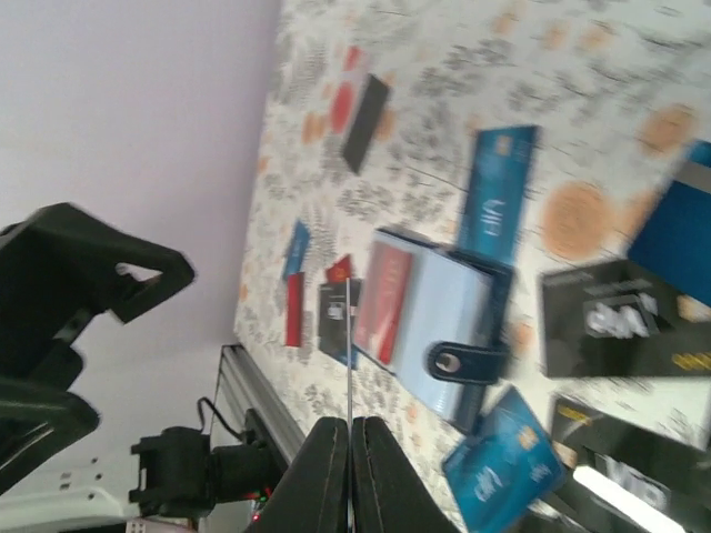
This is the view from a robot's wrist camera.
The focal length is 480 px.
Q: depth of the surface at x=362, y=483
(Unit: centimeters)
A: 6.8 centimeters.
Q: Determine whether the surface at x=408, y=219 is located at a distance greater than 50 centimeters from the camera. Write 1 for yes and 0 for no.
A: 0
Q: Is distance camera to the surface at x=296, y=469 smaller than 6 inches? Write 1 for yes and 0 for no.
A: 1
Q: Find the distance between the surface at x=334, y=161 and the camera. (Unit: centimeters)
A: 50.1 centimeters.
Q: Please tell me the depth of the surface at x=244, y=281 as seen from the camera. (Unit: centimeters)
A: 76.8 centimeters.
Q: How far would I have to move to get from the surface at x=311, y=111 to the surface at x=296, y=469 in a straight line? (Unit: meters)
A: 0.552 meters.
